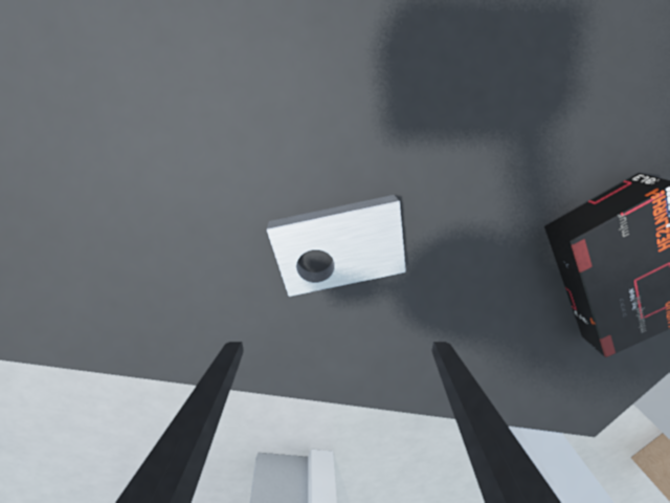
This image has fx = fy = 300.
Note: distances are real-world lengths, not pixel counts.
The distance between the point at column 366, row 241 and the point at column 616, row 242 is 15 cm.
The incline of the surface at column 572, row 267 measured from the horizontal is 90 deg.
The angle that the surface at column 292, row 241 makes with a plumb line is 90 deg.
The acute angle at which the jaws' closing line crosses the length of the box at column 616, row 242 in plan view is 56 deg.
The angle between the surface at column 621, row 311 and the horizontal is 0 deg.
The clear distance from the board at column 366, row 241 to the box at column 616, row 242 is 10 cm.
